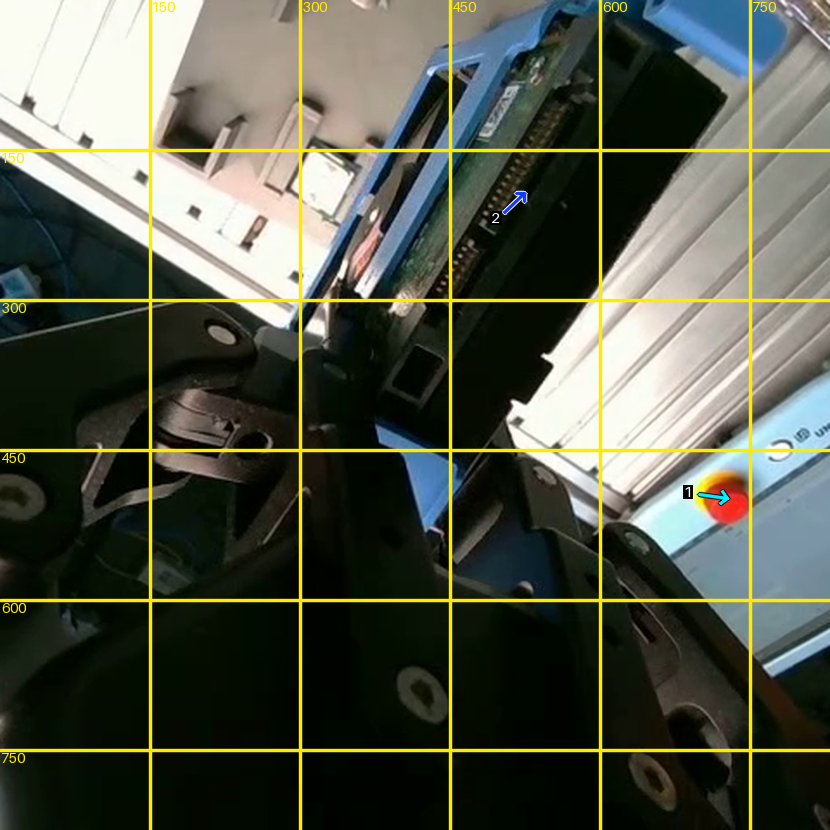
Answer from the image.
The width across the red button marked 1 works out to 30 millimeters.
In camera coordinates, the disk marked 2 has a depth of 116 millimeters.
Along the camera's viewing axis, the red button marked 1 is 481 millimeters out.
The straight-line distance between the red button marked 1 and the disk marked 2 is 446 millimeters.
